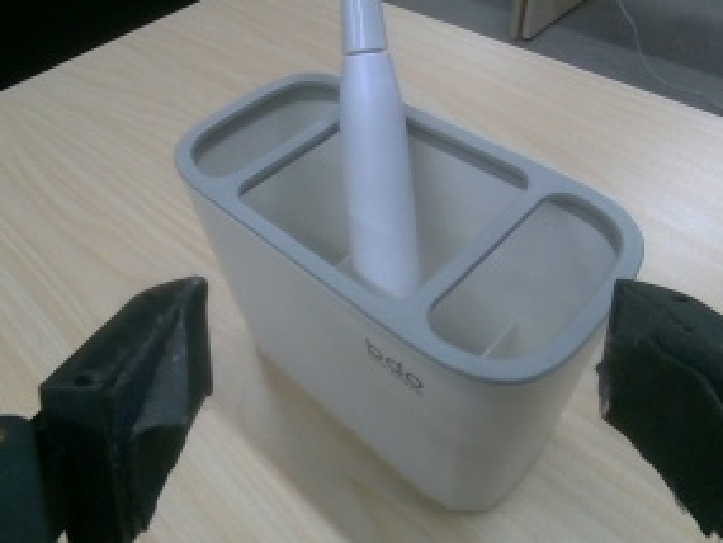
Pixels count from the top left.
**Question:** Nearer to camera: the point at [404, 224], or the point at [564, 74]?
(a) the point at [564, 74]
(b) the point at [404, 224]
**Answer:** b

**Question:** Estimate how far from the lens the point at [123, 366] is.
(a) 3 cm
(b) 2 cm
(c) 13 cm
(d) 7 cm
**Answer:** d

**Question:** Give the depth of the point at [518, 379] relative to the camera.
(a) 26 cm
(b) 13 cm
**Answer:** b

**Question:** What distance separates the point at [424, 526] from the camera?
(a) 10 cm
(b) 21 cm
(c) 2 cm
(d) 4 cm
**Answer:** b

**Question:** What's the range from the camera to the point at [39, 171]?
(a) 37 cm
(b) 19 cm
**Answer:** a

**Question:** What's the distance from my viewpoint to the point at [62, 359]?
(a) 27 cm
(b) 51 cm
(c) 96 cm
(d) 14 cm
**Answer:** a

